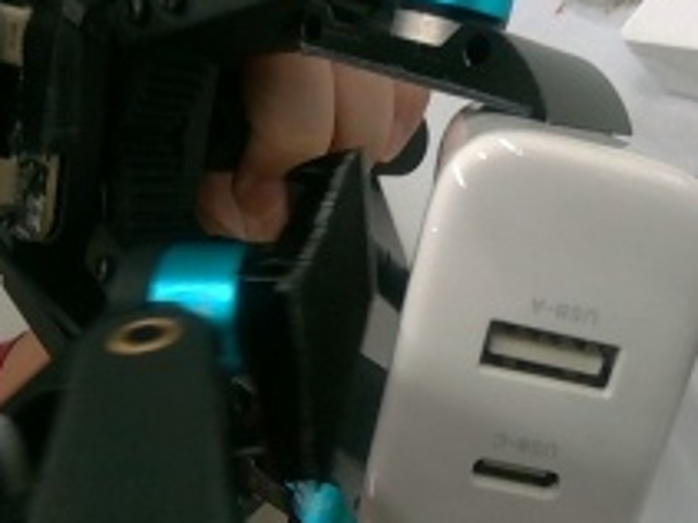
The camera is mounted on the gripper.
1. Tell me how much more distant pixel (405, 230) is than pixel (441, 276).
290 millimeters
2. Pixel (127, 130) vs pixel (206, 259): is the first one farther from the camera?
yes
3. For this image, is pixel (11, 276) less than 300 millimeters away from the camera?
yes
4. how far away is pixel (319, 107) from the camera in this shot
162 millimeters
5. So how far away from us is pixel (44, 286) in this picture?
147 millimeters
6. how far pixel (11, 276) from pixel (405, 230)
237 millimeters
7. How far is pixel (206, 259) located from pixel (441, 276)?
30 millimeters
